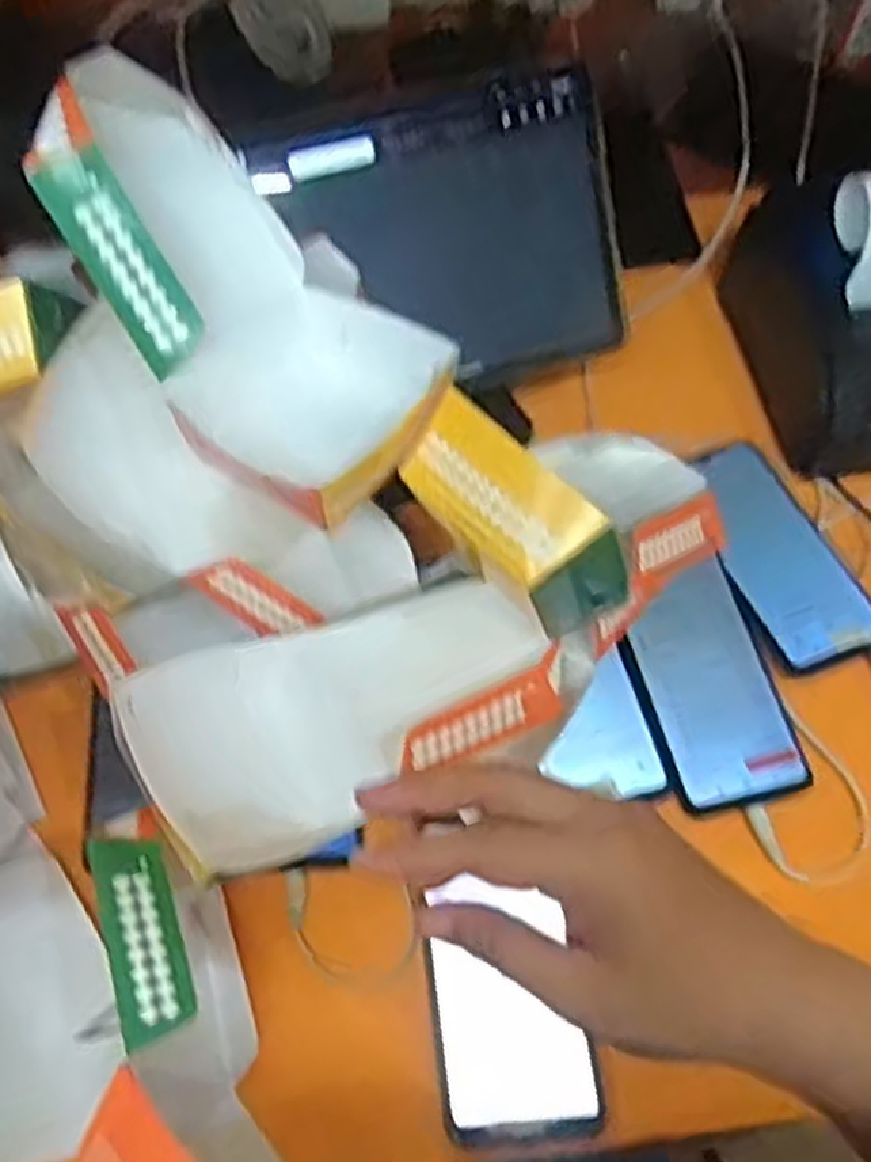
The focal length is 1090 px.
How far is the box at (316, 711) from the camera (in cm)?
58.3
